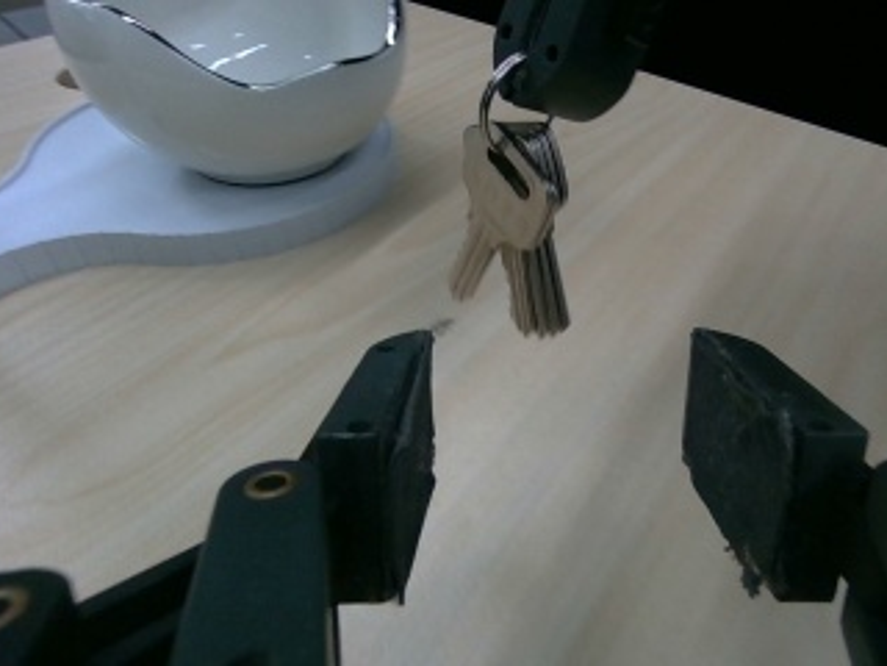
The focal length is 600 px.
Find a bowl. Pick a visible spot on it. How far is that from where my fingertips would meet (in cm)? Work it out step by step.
Where the fingertips would meet: at (564, 373), depth ~ 11.4 cm
Bowl: at (234, 106), depth ~ 21.2 cm
Ahead = object depth - fingertip depth = 21.2 - 11.4 = 9.8 cm
Right of the fingertips ~ -10.8 cm
Down from the fingertips ~ -8.8 cm
Distance = sqrt(ahead**2 + right**2 + down**2) = sqrt(9.8**2 + (-10.8)**2 + (-8.8)**2) = 17.0 cm
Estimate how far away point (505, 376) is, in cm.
21.7
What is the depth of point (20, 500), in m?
0.17
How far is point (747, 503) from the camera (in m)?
0.08
